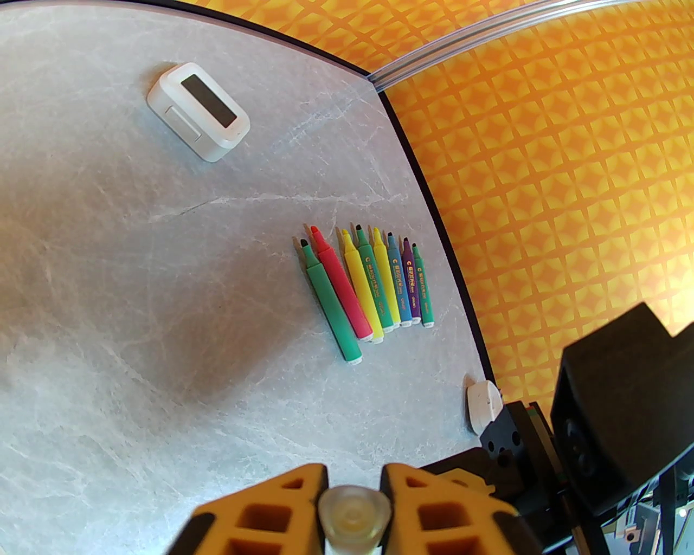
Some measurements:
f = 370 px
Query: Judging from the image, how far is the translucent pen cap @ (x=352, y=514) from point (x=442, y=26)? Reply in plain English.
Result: My estimate is 733 mm.
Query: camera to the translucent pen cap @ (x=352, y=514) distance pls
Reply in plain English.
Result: 68 mm, roughly.
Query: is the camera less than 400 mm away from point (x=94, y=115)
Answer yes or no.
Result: yes
